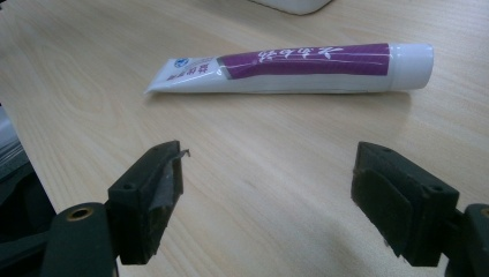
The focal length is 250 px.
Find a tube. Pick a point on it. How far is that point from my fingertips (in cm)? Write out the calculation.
Where the fingertips would meet: at (263, 153), depth ~ 11.2 cm
Tube: at (380, 67), depth ~ 15.0 cm
Forward = object depth - fingertip depth = 15.0 - 11.2 = 3.8 cm
Right of the fingertips ~ 7.3 cm
Down from the fingertips ~ -4.9 cm
Total distance = sqrt(forward**2 + right**2 + down**2) = sqrt(3.8**2 + 7.3**2 + (-4.9)**2) = 9.6 cm
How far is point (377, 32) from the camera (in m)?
0.21
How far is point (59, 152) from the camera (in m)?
0.20
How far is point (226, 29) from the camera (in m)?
0.26
